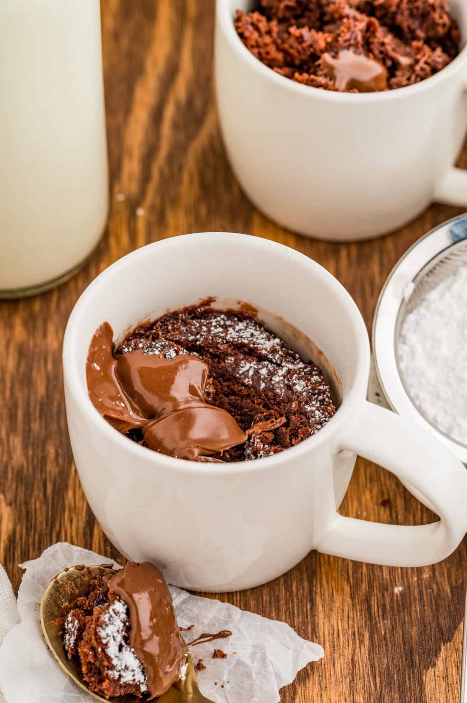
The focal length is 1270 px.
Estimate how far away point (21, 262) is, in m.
0.431
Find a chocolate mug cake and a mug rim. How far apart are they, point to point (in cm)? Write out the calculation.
Chocolate mug cake: at (206, 385), depth ≈ 37.8 cm
Mug rim: at (199, 466), depth ≈ 32.6 cm
Offset in the image plane ≈ 1.9 cm
Depth offset = 37.8 - 32.6 = 5.2 cm
Distance = √(offset in the image plane² + depth offset²) = √(1.9² + 5.2²) = 5.5 cm
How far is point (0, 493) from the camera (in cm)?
40.6
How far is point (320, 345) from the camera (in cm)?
38.3
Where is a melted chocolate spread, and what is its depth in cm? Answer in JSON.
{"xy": [161, 401], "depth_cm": 36.6}
